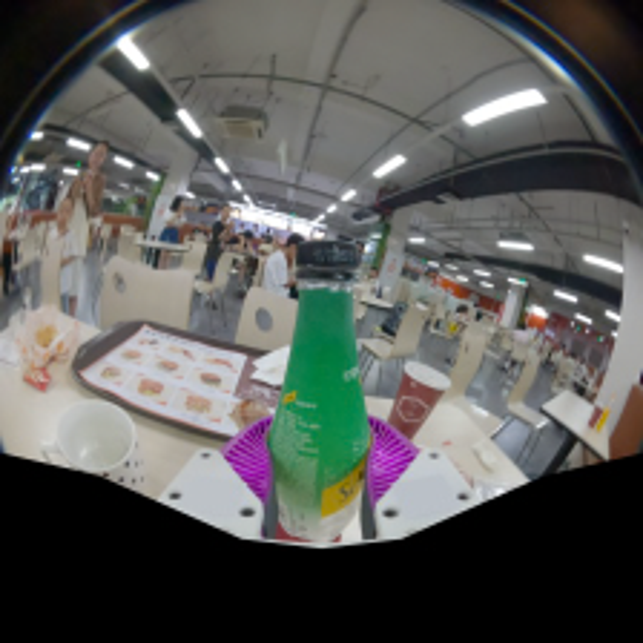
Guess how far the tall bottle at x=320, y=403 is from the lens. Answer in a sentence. Seen from the camera, the tall bottle at x=320, y=403 lies at a depth of 0.09 m.
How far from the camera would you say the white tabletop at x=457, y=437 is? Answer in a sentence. The white tabletop at x=457, y=437 has a depth from the camera of 0.43 m.
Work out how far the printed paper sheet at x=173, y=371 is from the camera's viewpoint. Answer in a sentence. The printed paper sheet at x=173, y=371 sits 0.38 m from the camera.
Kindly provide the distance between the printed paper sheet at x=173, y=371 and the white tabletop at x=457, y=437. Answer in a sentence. The actual distance between the printed paper sheet at x=173, y=371 and the white tabletop at x=457, y=437 is close to 0.57 m.
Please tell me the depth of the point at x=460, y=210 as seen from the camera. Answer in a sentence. The range from the camera to the point at x=460, y=210 is 5.03 m.
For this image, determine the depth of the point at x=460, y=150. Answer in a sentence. The scene depth at the point at x=460, y=150 is 2.83 m.
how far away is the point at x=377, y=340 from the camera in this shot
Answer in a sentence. The range from the camera to the point at x=377, y=340 is 2.19 m.
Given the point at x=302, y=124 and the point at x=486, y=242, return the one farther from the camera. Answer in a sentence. Of the two, the point at x=302, y=124 and the point at x=486, y=242, the farther is the point at x=486, y=242.
